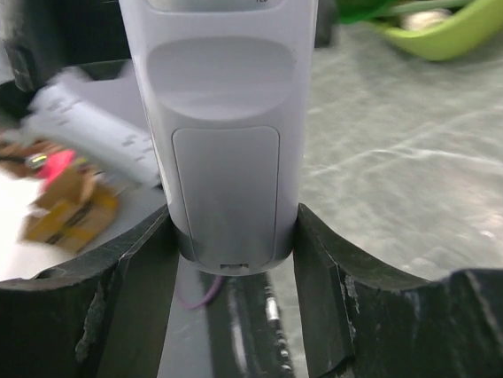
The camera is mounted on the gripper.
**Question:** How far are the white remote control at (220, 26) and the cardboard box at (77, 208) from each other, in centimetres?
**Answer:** The vector from the white remote control at (220, 26) to the cardboard box at (77, 208) has a length of 86.7 cm.

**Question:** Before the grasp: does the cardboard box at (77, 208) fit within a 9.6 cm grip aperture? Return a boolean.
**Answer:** False

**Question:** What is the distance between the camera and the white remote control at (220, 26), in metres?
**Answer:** The white remote control at (220, 26) is at a depth of 0.074 m.

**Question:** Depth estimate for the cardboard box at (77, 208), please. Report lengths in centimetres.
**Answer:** The cardboard box at (77, 208) lies at roughly 83.1 cm from the camera.

